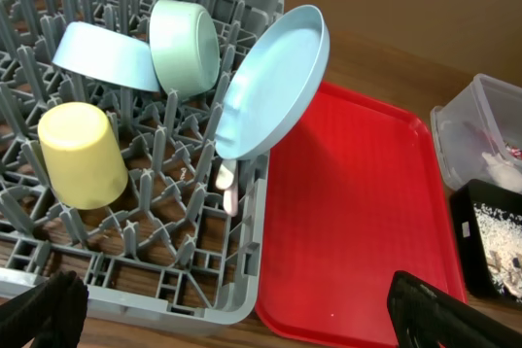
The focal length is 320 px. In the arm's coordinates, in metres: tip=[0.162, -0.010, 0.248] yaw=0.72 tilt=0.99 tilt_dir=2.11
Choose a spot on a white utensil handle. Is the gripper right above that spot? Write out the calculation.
White utensil handle: pixel (229, 190)
Going straight down, the gripper lands at: (171, 328)
Error right in the image ~ 0.049 m
Error up in the image ~ 0.142 m
Image right, in the arm's axes = (cos(yaw), sin(yaw)) = (cos(0.72), sin(0.72)) = (0.752, 0.659)
Image up, in the arm's axes = (-sin(yaw), cos(yaw)) = (-0.659, 0.752)
Move = error right * image right + error up * image up = 0.049 * (0.752, 0.659) + 0.142 * (-0.659, 0.752) = (-0.057, 0.139) m
New position = tip + move = (0.162, -0.010) + (-0.057, 0.139) = (0.105, 0.129) m
Length of the move = sqrt((-0.057)**2 + 0.139**2) = 0.150 m
Lined up (within 0.02 m)? 0.150 >= 0.02, so no
